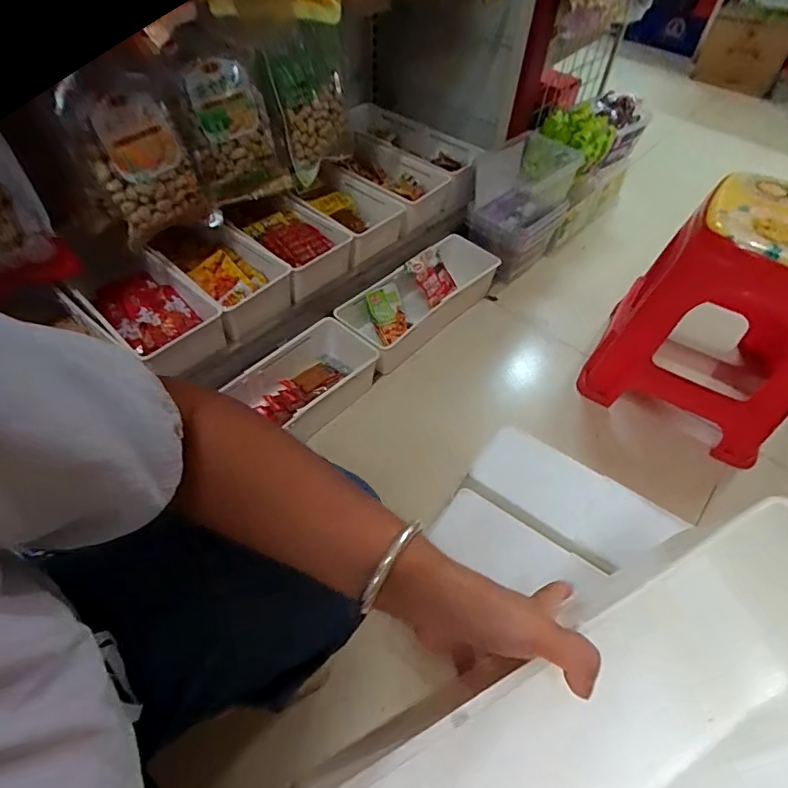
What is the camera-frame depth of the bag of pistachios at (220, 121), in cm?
71.7
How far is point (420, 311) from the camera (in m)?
0.95
